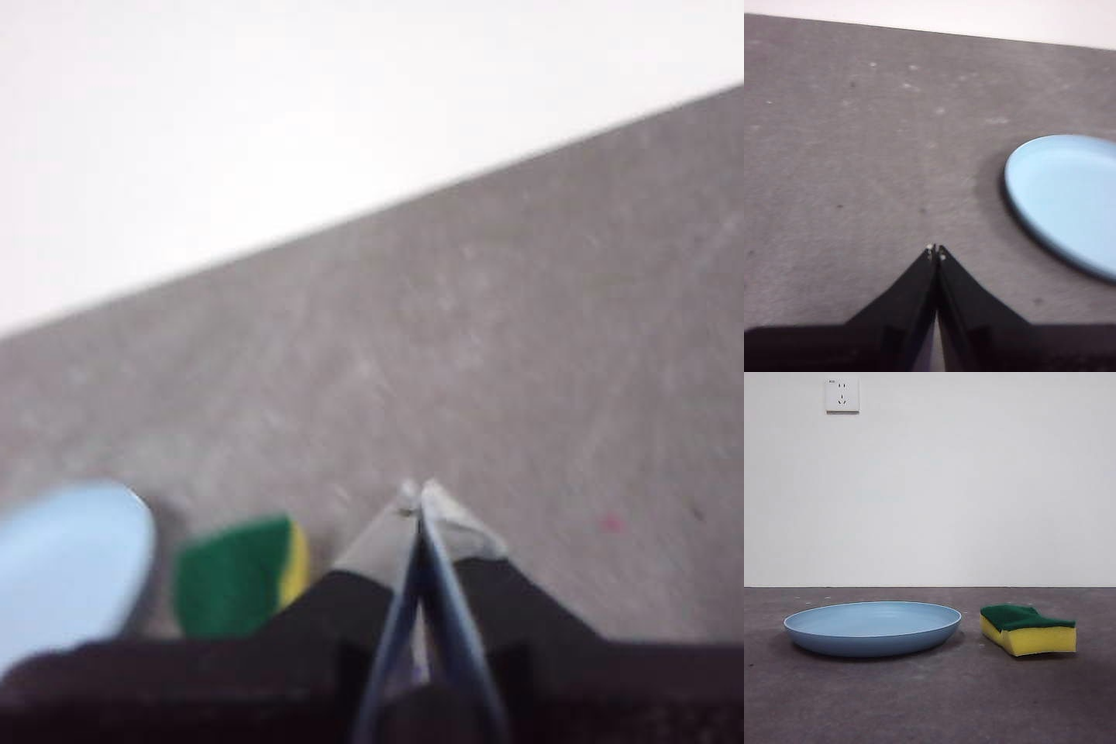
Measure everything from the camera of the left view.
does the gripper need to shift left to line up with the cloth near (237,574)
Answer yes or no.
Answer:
Yes
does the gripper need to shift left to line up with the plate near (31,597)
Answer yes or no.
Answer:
Yes
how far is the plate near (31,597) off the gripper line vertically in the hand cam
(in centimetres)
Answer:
Down by 21.3 centimeters
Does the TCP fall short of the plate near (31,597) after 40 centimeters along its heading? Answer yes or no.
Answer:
No
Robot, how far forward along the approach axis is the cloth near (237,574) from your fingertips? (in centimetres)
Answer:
16.2 centimeters
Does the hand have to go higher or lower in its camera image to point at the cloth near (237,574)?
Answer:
Down
